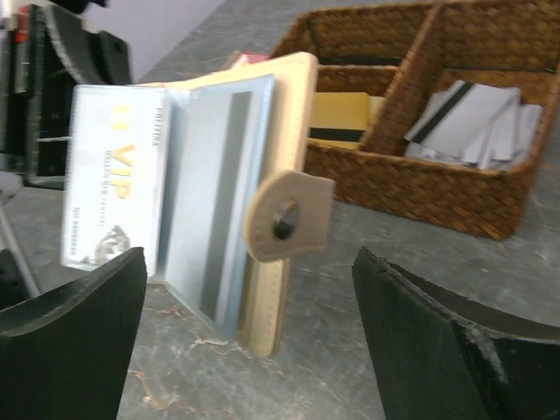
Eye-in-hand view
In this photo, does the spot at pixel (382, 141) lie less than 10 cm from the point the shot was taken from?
no
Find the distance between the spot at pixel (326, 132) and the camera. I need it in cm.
40.0 cm
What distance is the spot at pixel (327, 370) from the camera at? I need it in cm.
28.5 cm
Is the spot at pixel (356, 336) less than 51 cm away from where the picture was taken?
yes
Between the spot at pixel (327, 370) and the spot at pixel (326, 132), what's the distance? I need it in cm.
23.2 cm
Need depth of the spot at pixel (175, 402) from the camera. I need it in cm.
31.1 cm
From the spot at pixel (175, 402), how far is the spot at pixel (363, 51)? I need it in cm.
41.4 cm
